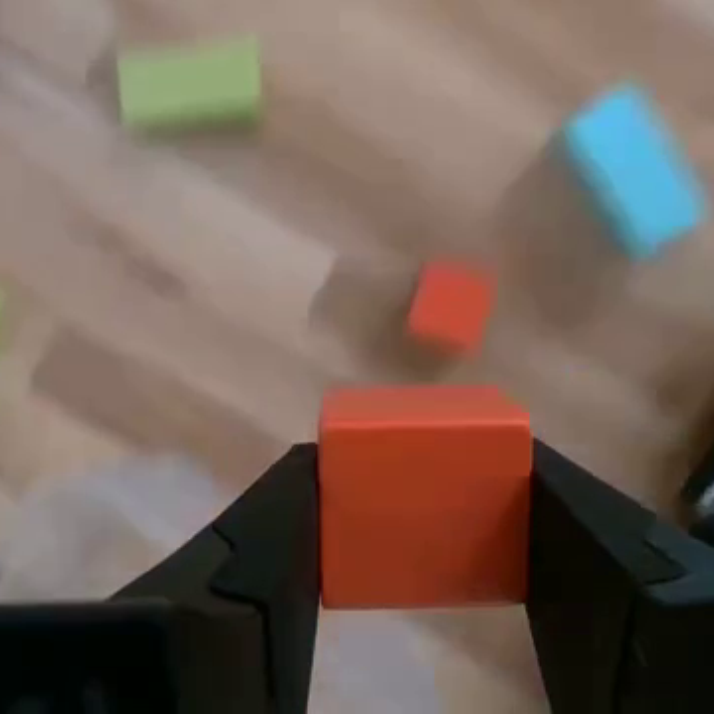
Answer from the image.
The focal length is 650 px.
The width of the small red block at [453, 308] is 1.2 inches.
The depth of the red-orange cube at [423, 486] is 3.6 inches.
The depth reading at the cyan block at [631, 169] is 9.9 inches.
